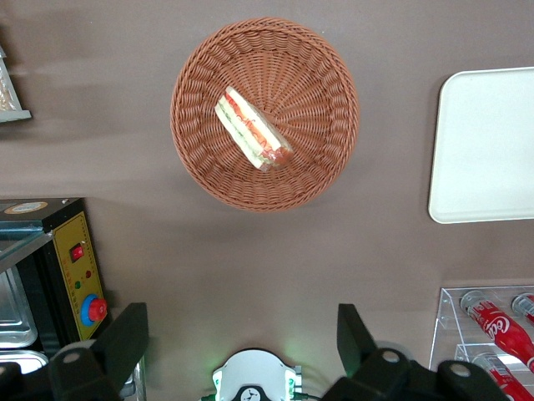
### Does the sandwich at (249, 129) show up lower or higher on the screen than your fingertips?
The sandwich at (249, 129) is higher in the image.

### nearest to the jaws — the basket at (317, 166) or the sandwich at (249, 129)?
The nearer one: the sandwich.

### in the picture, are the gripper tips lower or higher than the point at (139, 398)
In the picture, the gripper tips appear higher than the point at (139, 398).

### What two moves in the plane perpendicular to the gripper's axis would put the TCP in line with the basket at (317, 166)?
It's 9.7 cm to the right and 5.1 cm up in the gripper's frame.

